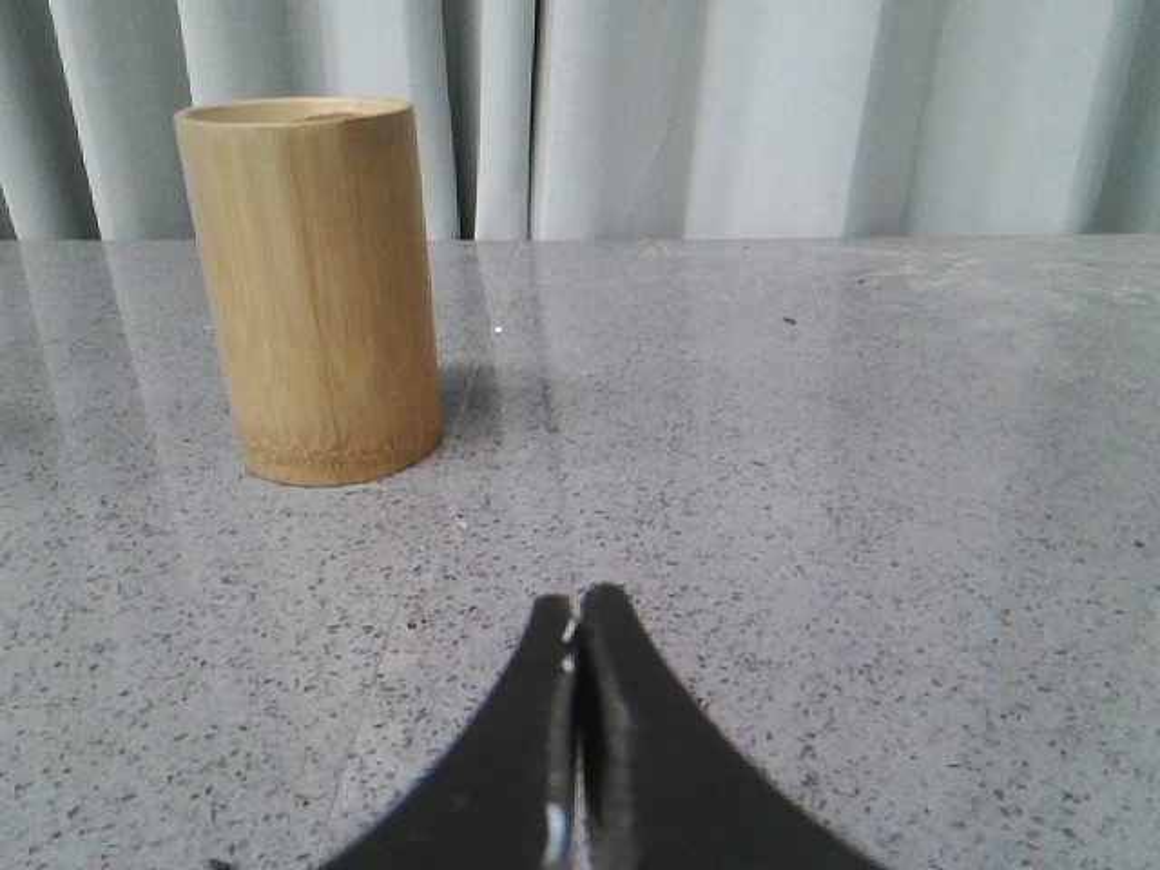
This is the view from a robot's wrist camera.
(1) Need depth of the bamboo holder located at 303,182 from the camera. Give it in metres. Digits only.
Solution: 0.285
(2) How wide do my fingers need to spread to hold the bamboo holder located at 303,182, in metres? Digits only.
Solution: 0.075
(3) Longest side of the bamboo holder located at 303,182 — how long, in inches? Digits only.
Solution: 5.9
